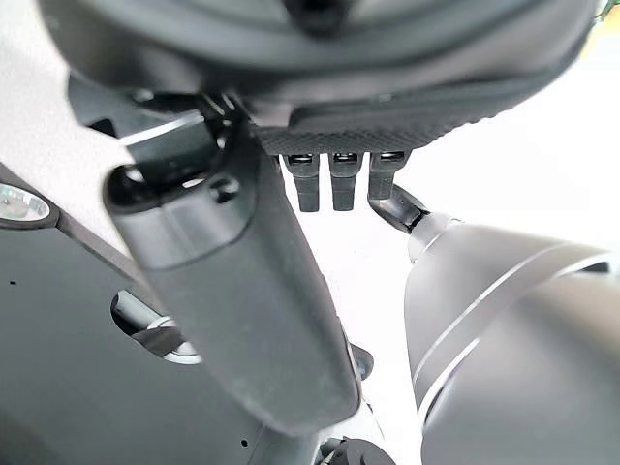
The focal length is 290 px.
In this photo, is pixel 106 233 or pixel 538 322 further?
pixel 106 233

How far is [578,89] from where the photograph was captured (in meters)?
0.473

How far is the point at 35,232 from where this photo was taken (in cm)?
58.7

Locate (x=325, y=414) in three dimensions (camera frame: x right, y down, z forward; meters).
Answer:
(0.005, 0.046, 0.078)

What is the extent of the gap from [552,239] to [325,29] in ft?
0.362

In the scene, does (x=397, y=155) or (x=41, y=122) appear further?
(x=41, y=122)

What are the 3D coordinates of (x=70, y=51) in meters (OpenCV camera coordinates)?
(-0.036, -0.029, 0.044)

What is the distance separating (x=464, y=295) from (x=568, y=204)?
0.569 m

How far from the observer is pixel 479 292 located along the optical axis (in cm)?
10.2

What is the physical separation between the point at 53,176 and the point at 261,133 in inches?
33.32

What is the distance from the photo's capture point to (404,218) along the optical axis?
52.7 centimetres

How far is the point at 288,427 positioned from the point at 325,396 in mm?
14

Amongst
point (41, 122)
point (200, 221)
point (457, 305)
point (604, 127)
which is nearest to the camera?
point (200, 221)

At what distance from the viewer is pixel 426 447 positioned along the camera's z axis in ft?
0.261

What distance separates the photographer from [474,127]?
0.513 metres

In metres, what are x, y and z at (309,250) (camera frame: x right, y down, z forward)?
(0.000, 0.002, 0.069)

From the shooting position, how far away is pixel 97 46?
0.042m

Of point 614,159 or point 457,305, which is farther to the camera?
point 614,159

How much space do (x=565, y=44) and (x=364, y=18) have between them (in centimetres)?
3.4

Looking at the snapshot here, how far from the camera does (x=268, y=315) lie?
6.0 cm

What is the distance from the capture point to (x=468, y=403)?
73 millimetres

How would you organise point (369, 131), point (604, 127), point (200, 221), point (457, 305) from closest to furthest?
point (200, 221), point (369, 131), point (457, 305), point (604, 127)

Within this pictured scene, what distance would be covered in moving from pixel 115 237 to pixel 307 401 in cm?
74.1
